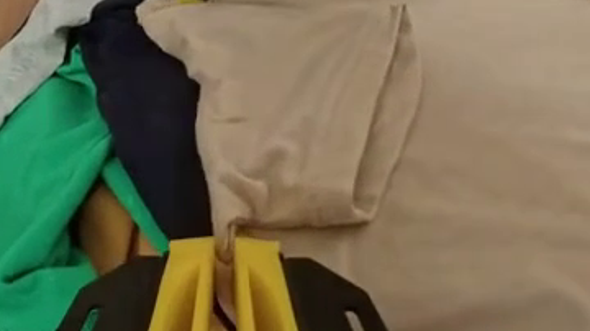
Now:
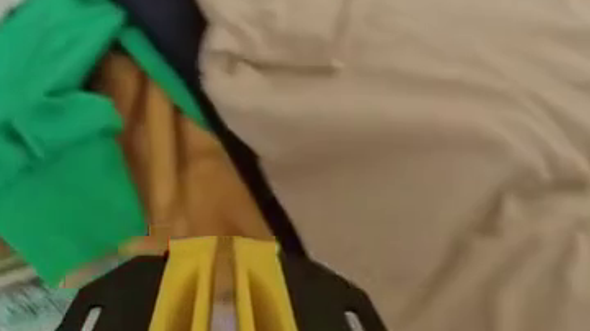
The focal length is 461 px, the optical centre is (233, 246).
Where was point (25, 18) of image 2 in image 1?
[14, 134]
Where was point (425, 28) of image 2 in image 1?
[477, 136]
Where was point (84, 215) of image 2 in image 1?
out of view
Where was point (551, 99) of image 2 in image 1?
out of view
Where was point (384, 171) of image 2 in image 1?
out of view
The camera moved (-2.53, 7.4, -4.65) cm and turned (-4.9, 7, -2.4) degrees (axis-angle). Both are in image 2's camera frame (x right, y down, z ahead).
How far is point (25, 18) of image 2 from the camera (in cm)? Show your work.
In image 1: (14, 134)
Lens distortion: too large to triangulate
Estimated depth ~ 37.1 cm
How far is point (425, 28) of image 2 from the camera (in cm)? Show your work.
In image 1: (477, 136)
Lens distortion: too large to triangulate
Estimated depth ~ 27.6 cm
